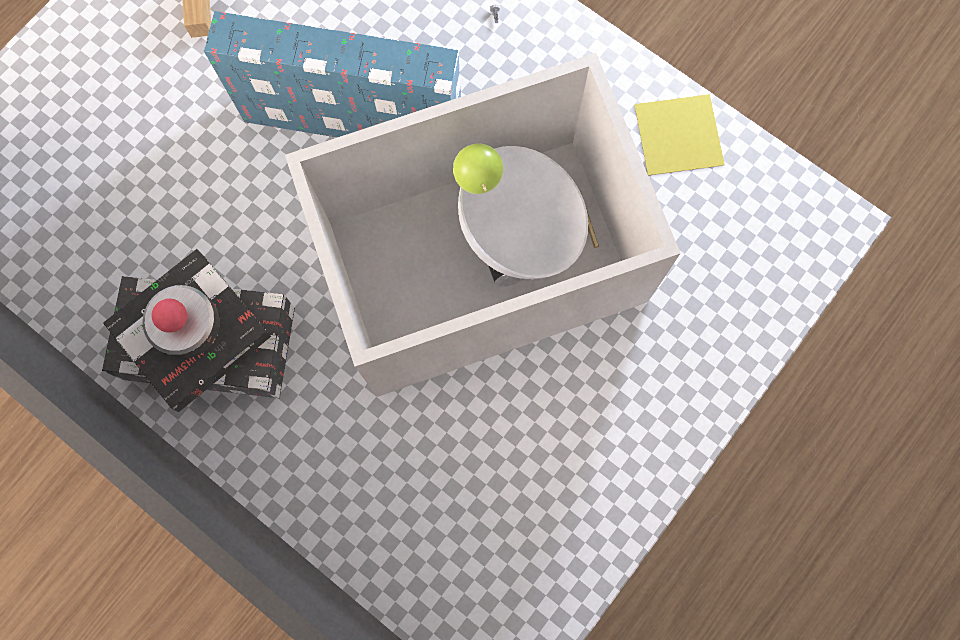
Q: Looking at the box near x=204, y=366, how wide is it?
A: 0.15 meters.
